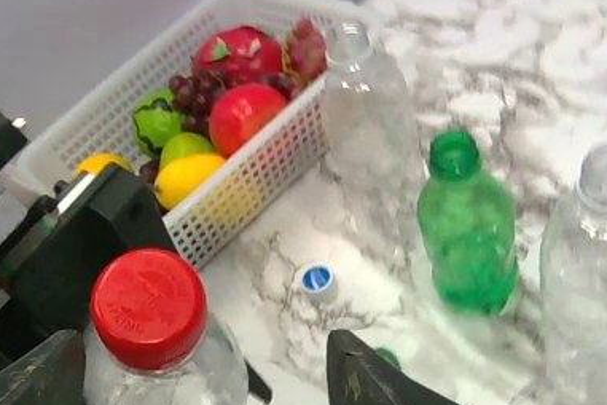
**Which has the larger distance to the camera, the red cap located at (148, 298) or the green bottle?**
The green bottle

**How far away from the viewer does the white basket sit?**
59.0 centimetres

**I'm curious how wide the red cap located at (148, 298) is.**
3.2 centimetres

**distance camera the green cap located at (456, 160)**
37.7 centimetres

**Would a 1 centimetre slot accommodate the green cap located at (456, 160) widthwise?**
No

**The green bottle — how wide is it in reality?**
5.9 centimetres

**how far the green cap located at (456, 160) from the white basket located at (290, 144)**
23.3 centimetres

